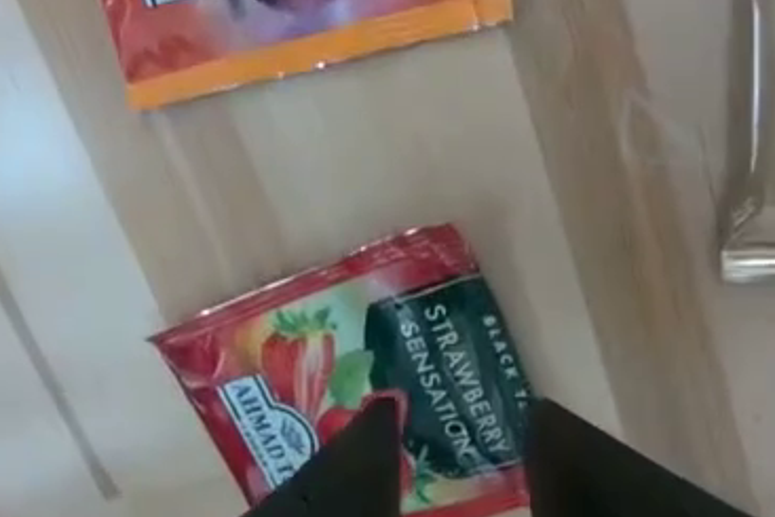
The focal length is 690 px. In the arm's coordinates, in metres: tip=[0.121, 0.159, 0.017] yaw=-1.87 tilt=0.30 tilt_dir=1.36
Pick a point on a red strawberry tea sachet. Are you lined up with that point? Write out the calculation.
Red strawberry tea sachet: pixel (379, 328)
Where the gripper would land: (493, 345)
Offset right in the picture: about -0.023 m
Offset up in the picture: about 0.001 m
Picture right, in the arm's axes = (cos(yaw), sin(yaw)) = (cos(-1.87), sin(-1.87)) = (-0.295, -0.956)
Picture up, in the arm's axes = (-sin(yaw), cos(yaw)) = (0.956, -0.295)
Move = offset right * picture right + offset up * picture up = -0.023 * (-0.295, -0.956) + 0.001 * (0.956, -0.295) = (0.008, 0.022) m
Goal = tip + move = (0.121, 0.159) + (0.008, 0.022) = (0.129, 0.181) m
Length of the move = sqrt(0.008^2 + 0.022^2) = 0.023 m
Lined up (within 0.02 m)? 0.023 >= 0.02, so no
